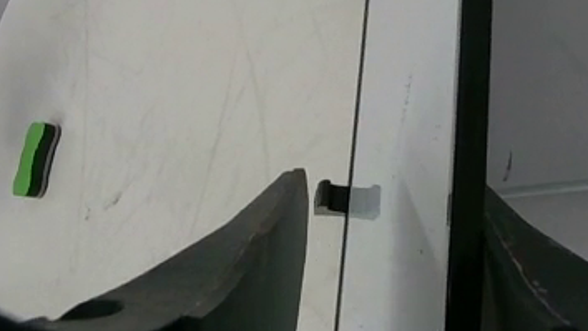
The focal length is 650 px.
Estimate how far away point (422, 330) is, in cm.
11.5
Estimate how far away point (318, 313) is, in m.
0.340
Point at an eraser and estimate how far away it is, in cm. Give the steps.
Pixel: (42, 135)
Edge pixels: (27, 196), (45, 124)
Apparent size = sqrt((45 - 27)**2 + (196 - 124)**2) = 74 px
Actual size ~ 7.0 cm
Distance = focal length * actual size / apparent size = 650 * 7.0 / 74 = 61.5 cm
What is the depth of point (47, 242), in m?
0.581
